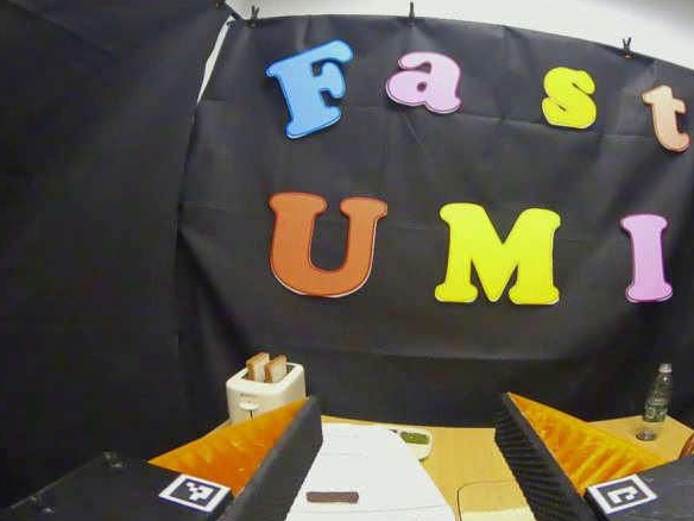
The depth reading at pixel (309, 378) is 914mm.
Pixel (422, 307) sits 913mm from the camera.
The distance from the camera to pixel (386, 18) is 951mm.
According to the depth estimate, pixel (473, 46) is 897mm from the camera.
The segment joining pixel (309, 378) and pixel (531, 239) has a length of 688mm.
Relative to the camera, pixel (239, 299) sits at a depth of 953mm.
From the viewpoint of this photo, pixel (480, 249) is 895mm away.
